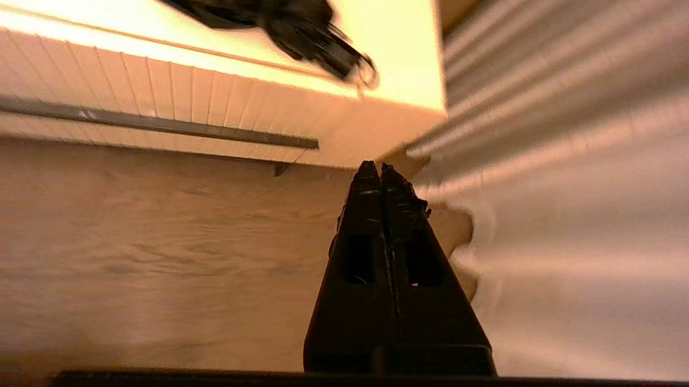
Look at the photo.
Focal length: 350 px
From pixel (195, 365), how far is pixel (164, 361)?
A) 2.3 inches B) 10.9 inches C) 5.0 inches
A
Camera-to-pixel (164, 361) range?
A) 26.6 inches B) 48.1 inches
A
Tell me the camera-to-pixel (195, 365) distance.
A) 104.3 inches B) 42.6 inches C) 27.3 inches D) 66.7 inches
C
